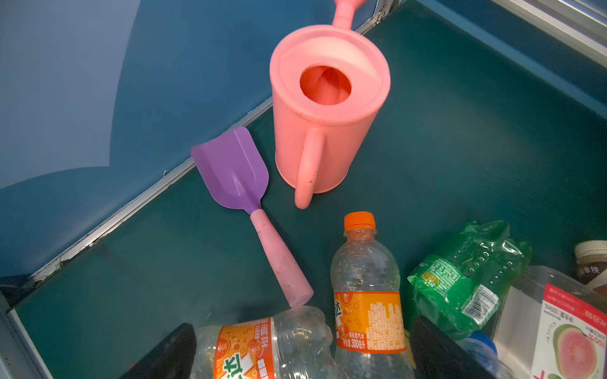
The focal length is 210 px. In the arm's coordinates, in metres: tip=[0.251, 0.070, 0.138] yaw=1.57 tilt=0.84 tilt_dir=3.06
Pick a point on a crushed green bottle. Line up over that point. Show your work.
Crushed green bottle: at (462, 279)
Where the gripper would land: (288, 318)
Error right in the image ≈ 0.167 m
Error up in the image ≈ 0.029 m
Image right, in the arm's axes = (cos(yaw), sin(yaw)) = (cos(1.57), sin(1.57)) = (0.001, 1.000)
Image up, in the arm's axes = (-sin(yaw), cos(yaw)) = (-1.000, 0.001)
Move = error right × image right + error up × image up = 0.167 × (0.001, 1.000) + 0.029 × (-1.000, 0.001) = (-0.029, 0.167) m
Target = tip + move = (0.251, 0.070) + (-0.029, 0.167) = (0.222, 0.237) m
Length of the move = √((-0.029)² + 0.167²) = 0.169 m
Lined up before the move (within 0.02 m)? 0.169 ≥ 0.02, so no
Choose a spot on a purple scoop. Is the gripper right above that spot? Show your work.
Purple scoop: at (228, 161)
Where the gripper would land: (288, 318)
Error right in the image ≈ -0.071 m
Error up in the image ≈ 0.156 m
Image right, in the arm's axes = (cos(yaw), sin(yaw)) = (cos(1.57), sin(1.57)) = (0.001, 1.000)
Image up, in the arm's axes = (-sin(yaw), cos(yaw)) = (-1.000, 0.001)
Move = error right × image right + error up × image up = -0.071 × (0.001, 1.000) + 0.156 × (-1.000, 0.001) = (-0.156, -0.071) m
Target = tip + move = (0.251, 0.070) + (-0.156, -0.071) = (0.095, -0.001) m
Length of the move = √((-0.156)² + (-0.071)²) = 0.171 m
Lined up (within 0.02 m)? 0.171 ≥ 0.02, so no
